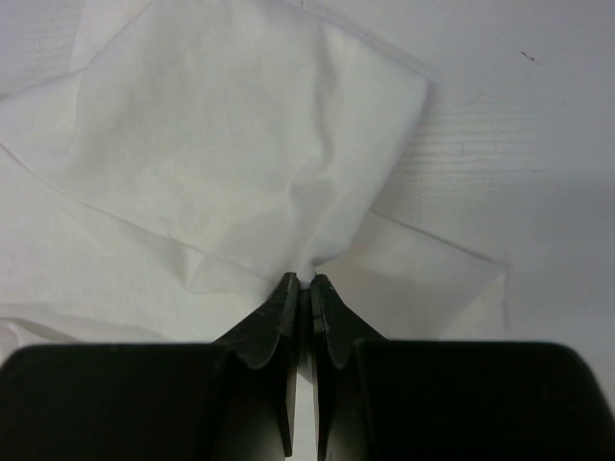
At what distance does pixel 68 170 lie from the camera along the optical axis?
0.20 m

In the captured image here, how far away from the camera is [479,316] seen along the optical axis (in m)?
0.19

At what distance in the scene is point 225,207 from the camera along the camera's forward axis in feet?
0.66

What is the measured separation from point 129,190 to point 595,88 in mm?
227

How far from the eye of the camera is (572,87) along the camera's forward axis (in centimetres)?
16.2

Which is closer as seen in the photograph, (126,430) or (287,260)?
(126,430)

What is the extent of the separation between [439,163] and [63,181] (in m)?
0.20

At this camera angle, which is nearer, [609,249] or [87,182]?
[609,249]

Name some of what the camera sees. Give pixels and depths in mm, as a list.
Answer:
- t-shirt (222, 144): 193 mm

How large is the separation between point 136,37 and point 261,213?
0.335 feet

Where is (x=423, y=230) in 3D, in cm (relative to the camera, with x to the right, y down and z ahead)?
(5.8, 0.1, 18.5)

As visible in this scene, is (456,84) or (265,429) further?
(456,84)

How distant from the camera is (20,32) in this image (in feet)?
0.64

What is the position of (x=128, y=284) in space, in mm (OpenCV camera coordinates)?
(-103, 33, 220)

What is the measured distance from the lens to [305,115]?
0.600ft

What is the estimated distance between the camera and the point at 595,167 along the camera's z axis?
0.17 metres

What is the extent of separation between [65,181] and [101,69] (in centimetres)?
6.5

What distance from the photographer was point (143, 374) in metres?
0.03
